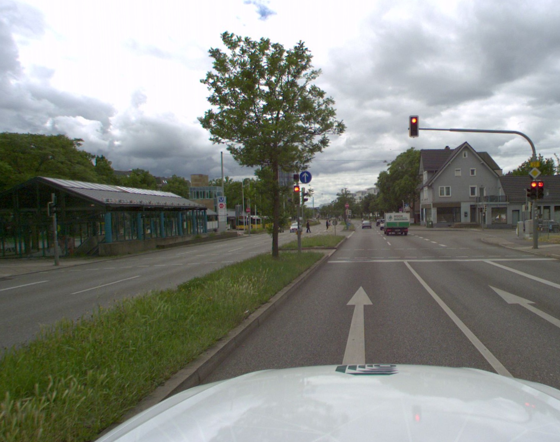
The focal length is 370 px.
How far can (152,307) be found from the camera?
5.89 meters

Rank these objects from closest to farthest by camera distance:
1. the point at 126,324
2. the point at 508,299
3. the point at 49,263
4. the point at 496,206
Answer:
1. the point at 126,324
2. the point at 508,299
3. the point at 49,263
4. the point at 496,206

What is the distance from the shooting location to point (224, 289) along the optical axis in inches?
276

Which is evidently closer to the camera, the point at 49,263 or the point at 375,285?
the point at 375,285

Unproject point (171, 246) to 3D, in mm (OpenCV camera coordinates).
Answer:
(-7625, 1904, 30276)

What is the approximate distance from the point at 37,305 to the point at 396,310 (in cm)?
778

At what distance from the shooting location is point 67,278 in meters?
14.7

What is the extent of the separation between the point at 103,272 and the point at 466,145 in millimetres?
47401

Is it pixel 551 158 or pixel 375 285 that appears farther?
pixel 551 158

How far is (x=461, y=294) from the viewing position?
6968mm

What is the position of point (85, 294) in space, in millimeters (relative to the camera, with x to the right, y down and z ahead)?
(-4498, 1774, 10249)

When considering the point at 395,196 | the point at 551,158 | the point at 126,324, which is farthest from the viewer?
the point at 395,196

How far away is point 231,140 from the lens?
11.6 meters

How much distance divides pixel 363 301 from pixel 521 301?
295 cm

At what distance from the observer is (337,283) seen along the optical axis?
9.20 m

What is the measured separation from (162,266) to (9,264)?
10286 millimetres

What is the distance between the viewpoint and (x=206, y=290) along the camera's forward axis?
7.76 metres

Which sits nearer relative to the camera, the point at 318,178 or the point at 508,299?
the point at 508,299

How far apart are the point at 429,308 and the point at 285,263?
5.43m

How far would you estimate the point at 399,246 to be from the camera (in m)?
20.4

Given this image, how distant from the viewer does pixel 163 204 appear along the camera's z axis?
3206 centimetres

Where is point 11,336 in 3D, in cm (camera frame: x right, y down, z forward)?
(-390, 173, 664)

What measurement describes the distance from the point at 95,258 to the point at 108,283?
1171cm
